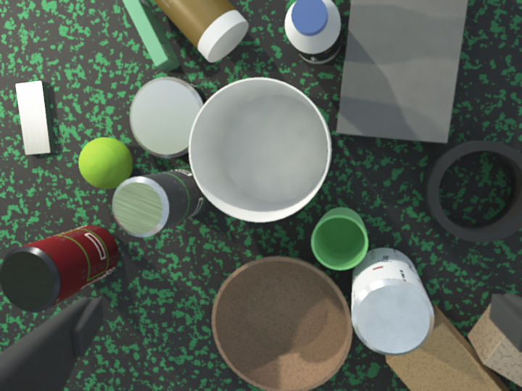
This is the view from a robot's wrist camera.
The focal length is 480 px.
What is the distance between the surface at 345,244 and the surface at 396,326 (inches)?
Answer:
5.2
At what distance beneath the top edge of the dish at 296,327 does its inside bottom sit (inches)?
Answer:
1.9
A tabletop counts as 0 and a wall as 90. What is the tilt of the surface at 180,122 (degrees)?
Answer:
0
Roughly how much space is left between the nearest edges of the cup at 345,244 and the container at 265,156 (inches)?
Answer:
0.9
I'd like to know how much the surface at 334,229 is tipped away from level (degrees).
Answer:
0
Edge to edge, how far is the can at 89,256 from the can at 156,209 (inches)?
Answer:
3.3
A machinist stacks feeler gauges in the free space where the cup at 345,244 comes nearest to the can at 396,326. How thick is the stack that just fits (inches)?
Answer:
0.4
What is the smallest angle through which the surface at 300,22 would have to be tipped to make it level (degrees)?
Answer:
0
